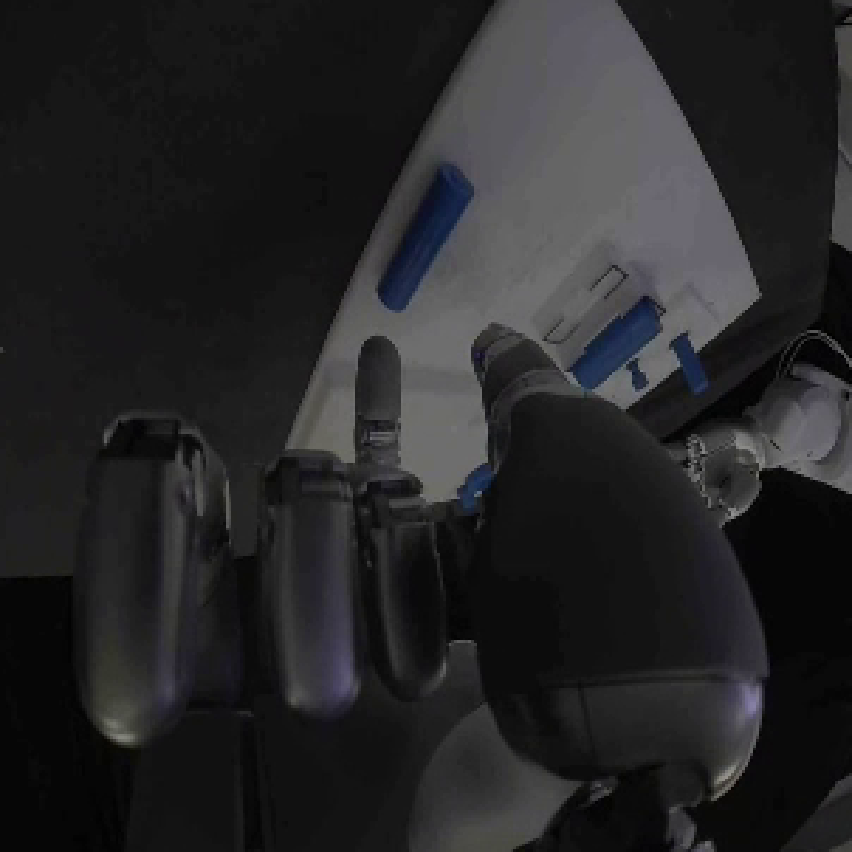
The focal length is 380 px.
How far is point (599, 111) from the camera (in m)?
0.13
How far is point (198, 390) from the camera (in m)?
0.17
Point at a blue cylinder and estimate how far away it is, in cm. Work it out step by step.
Pixel: (449, 193)
Edges: (390, 308), (460, 173)
Apparent span = sqrt((460 - 390)^2 + (308 - 173)^2) = 152 px
Actual span: about 5.2 cm
Depth = focal length * actual span / apparent span = 380 * 5.2 / 152 = 13.0 cm
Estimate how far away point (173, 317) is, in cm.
13.7
